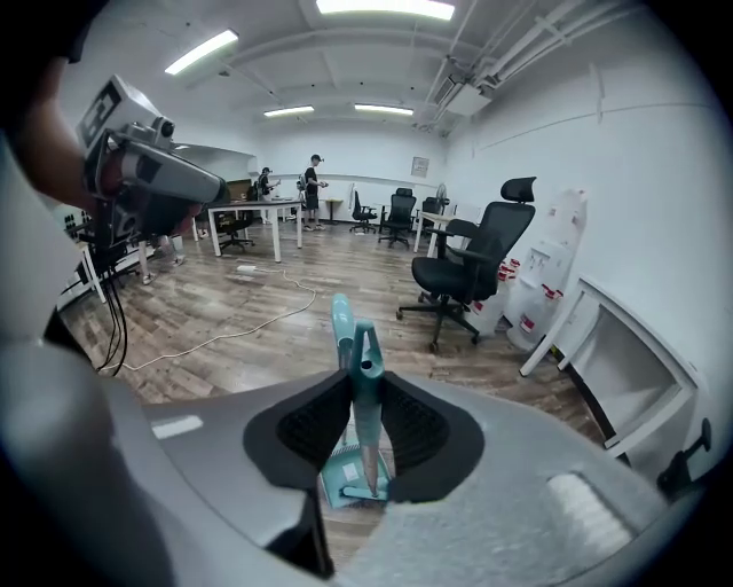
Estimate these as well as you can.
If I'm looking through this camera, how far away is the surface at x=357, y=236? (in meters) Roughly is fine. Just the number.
3.68

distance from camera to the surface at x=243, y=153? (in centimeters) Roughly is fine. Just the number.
343

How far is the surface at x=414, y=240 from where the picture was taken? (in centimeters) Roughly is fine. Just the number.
392

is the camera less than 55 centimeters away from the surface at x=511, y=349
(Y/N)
N

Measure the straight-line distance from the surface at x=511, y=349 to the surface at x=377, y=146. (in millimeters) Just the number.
5085

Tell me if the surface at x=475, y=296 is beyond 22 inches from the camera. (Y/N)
Y

